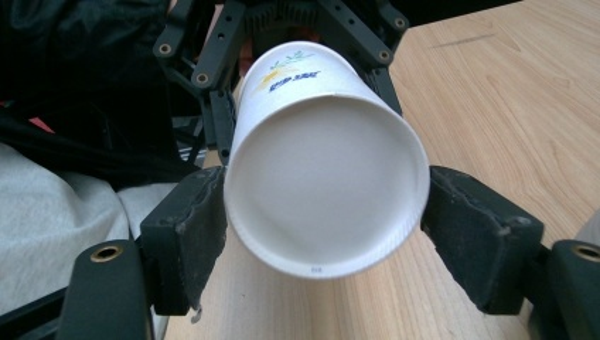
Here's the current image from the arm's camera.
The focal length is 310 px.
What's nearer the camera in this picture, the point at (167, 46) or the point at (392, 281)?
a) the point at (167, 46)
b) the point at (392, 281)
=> a)
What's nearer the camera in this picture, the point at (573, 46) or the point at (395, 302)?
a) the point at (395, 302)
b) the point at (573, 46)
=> a)
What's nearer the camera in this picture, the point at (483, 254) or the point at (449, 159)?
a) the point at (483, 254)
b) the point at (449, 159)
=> a)
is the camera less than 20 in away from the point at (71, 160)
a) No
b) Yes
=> b)
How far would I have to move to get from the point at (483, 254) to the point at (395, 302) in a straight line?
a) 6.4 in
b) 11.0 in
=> a)
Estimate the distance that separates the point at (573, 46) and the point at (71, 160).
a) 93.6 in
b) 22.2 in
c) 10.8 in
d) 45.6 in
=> b)
